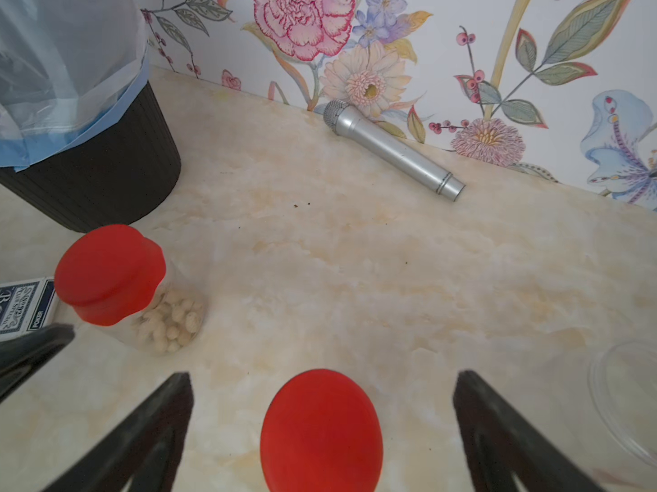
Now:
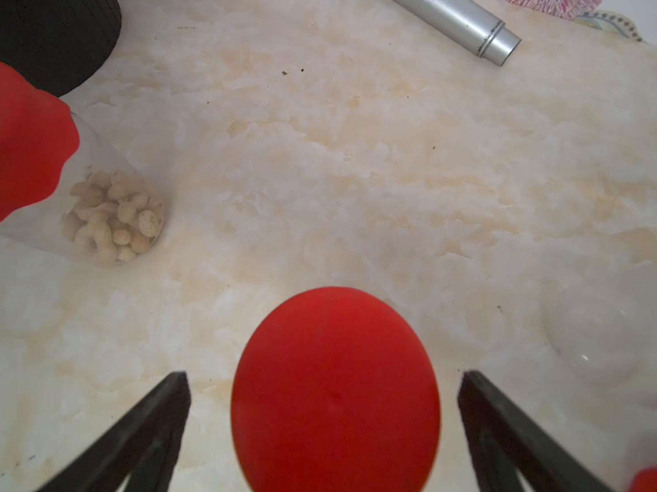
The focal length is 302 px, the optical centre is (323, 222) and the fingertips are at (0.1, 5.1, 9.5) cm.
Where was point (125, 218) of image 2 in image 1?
[176, 318]
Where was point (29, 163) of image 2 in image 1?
[139, 288]
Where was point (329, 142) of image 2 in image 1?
[327, 258]
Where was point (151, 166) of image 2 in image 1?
[195, 276]
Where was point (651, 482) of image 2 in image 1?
out of view
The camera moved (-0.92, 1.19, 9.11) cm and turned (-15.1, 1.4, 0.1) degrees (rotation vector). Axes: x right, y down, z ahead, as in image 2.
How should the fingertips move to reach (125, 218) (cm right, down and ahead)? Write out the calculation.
In image 1: (176, 318)
Lens distortion: small
Without the rotation = (176, 318) rotated by (15.1, -1.4, -0.1) degrees = (174, 236)
Disparity in x = 174 - 125 = 49 px
Pixels from centre = 174 - 323 = -149 px
Depth = (focal length * move right - pixels from centre * move ahead) / disparity = (302 * (-0.92) - (-149) * 9.11) / 49 = (-277.84 - (-1357.39)) / 49 = 1079.55 / 49 = 22.0 cm
Right of the camera = (x - centre x) * depth / focal length = (125 - 323) * 22.0 / 302 = -14.4 cm
Down from the camera = (y - centre y) * depth / focal length = (218 - 222) * 22.0 / 302 = -0.3 cm
Offset = (right, down, depth) - fingertips = (-14.4, -0.3, 22.0) - (0.1, 5.1, 9.5) = (-14.5, -5.4, 12.5) cm
Is that point where the fingertips would close? no
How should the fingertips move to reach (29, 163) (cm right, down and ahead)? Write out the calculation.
In image 1: (139, 288)
Lens distortion: small
Without the rotation = (139, 288) rotated by (15.1, -1.4, -0.1) degrees = (133, 208)
Disparity in x = 133 - 29 = 104 px
Pixels from centre = 133 - 323 = -190 px
Depth = (focal length * move right - pixels from centre * move ahead) / disparity = (302 * (-0.92) - (-190) * 9.11) / 104 = (-277.84 - (-1730.9)) / 104 = 1453.06 / 104 = 14.0 cm
Right of the camera ~ -13.6 cm
Down from the camera ~ -2.5 cm
Offset = (right, down, depth) - fingertips = (-13.6, -2.5, 14.0) - (0.1, 5.1, 9.5) = (-13.7, -7.6, 4.5) cm
Is that point where the fingertips would close? no
